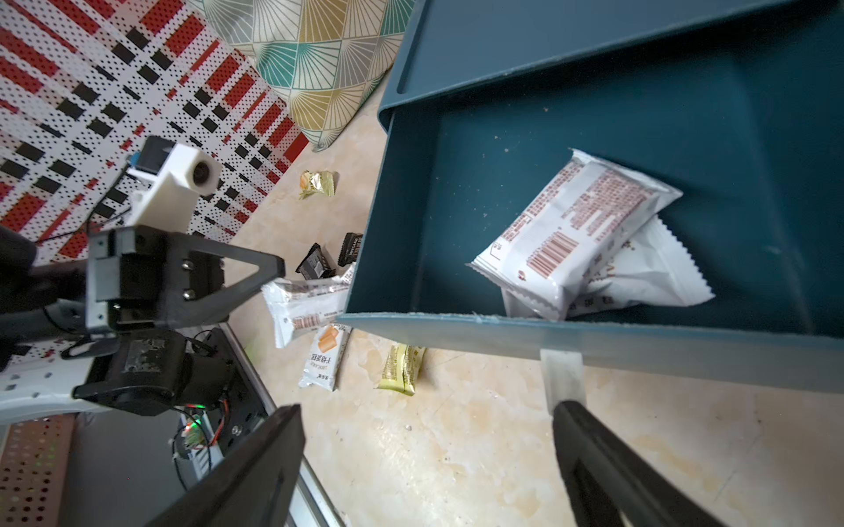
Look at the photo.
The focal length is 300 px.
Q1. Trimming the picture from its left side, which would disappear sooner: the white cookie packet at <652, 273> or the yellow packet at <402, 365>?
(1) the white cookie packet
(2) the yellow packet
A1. (2) the yellow packet

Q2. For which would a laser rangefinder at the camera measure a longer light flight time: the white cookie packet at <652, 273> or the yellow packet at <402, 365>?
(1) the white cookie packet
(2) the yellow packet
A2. (2) the yellow packet

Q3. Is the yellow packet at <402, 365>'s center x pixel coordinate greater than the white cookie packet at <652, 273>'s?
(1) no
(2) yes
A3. (1) no

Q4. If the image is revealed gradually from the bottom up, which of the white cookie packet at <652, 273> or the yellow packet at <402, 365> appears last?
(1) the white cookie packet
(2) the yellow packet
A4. (1) the white cookie packet

